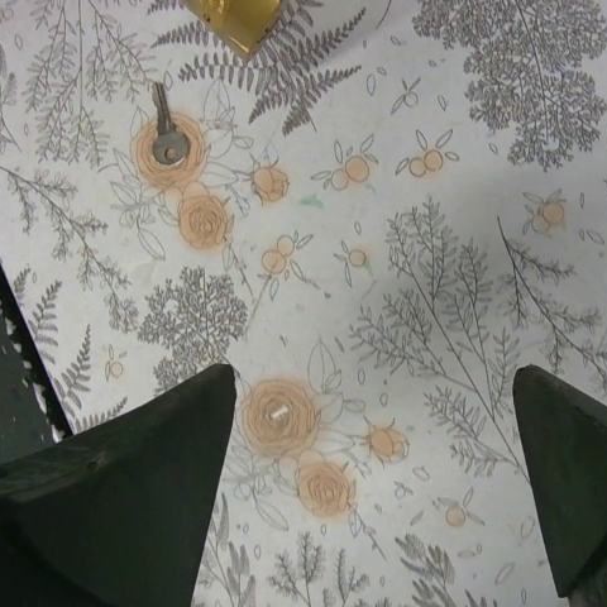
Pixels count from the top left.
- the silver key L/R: Left
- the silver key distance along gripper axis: 6.3 inches
